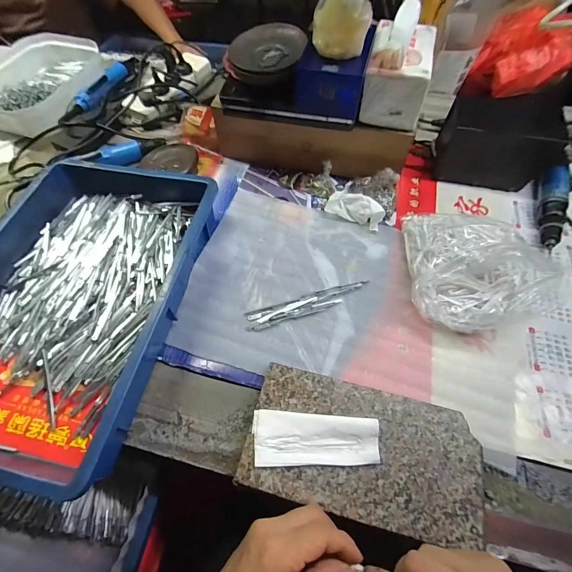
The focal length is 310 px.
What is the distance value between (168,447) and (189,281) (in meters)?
0.227

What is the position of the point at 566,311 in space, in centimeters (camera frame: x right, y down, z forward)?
(40.5, 3.8, 47.0)

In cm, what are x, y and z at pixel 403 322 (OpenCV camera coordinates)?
(16.3, 5.2, 44.3)

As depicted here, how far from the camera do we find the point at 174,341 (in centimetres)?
42.5

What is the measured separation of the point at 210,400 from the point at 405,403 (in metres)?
0.235

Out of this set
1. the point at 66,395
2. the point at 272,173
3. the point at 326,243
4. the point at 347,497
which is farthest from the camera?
the point at 272,173

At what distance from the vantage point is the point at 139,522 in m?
0.398

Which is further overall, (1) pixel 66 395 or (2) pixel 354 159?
(2) pixel 354 159

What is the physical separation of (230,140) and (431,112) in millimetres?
434

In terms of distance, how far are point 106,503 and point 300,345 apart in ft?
1.246

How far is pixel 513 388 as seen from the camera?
39.4 cm

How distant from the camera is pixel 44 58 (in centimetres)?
75.9

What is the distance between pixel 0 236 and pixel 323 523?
1.798ft

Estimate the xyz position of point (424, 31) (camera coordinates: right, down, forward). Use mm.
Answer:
(201, -370, 484)

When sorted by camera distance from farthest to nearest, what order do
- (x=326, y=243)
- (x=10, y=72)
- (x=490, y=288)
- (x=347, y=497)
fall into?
(x=10, y=72), (x=326, y=243), (x=490, y=288), (x=347, y=497)

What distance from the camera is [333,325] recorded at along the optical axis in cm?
44.4

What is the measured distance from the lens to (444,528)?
0.296 meters

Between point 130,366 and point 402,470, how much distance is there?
1.013 feet

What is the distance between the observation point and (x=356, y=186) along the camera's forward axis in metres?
0.564

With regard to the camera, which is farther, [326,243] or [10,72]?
[10,72]

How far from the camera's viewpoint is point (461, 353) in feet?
1.391

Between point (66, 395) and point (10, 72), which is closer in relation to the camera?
point (66, 395)

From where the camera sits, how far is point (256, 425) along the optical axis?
1.117 feet
